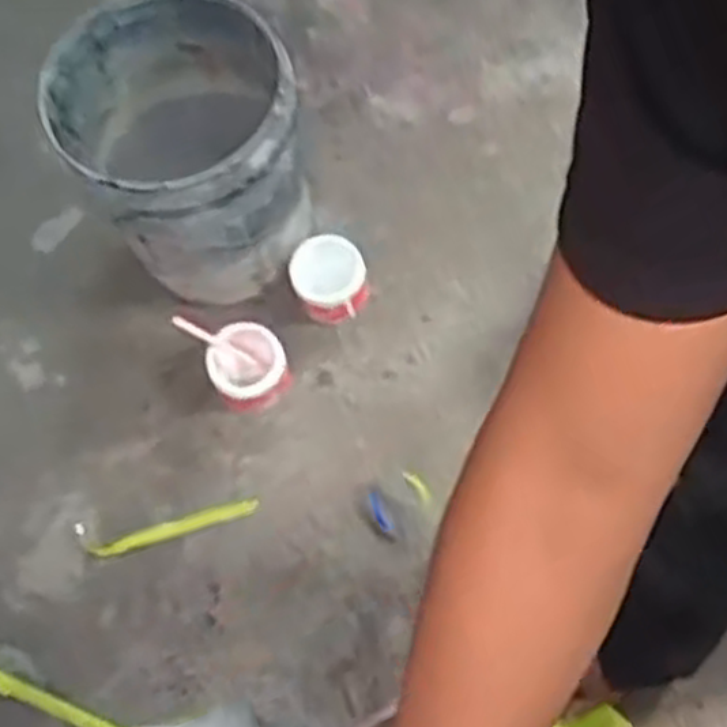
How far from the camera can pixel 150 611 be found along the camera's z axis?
144.5 centimetres

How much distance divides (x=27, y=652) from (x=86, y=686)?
0.309ft

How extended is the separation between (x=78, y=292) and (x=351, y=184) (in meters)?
0.461

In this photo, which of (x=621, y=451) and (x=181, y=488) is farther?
(x=181, y=488)

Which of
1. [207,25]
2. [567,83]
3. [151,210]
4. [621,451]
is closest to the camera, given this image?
[621,451]

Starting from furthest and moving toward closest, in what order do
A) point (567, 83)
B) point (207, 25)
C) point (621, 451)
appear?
point (567, 83)
point (207, 25)
point (621, 451)

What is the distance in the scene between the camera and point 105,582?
1.465 m

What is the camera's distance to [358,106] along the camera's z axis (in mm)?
1683

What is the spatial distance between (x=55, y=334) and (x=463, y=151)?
2.289 feet

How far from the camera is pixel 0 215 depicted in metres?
1.679

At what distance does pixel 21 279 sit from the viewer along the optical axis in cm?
164.0

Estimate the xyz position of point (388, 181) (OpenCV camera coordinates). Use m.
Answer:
(0.041, -0.293, 1.647)

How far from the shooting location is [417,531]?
143.7cm

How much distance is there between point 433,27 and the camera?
5.720 feet

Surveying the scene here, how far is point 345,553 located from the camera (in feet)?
4.748

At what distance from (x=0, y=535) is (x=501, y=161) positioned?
0.944m

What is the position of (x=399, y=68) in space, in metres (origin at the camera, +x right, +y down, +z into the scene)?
(0.061, -0.499, 1.727)

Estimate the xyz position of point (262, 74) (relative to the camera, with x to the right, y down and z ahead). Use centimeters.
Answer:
(-14.3, -40.8, 144.9)

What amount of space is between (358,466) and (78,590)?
0.425 meters

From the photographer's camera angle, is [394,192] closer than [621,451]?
No

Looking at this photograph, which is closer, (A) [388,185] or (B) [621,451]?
(B) [621,451]

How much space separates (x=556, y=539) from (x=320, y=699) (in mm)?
1029

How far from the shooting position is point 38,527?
1.509 m
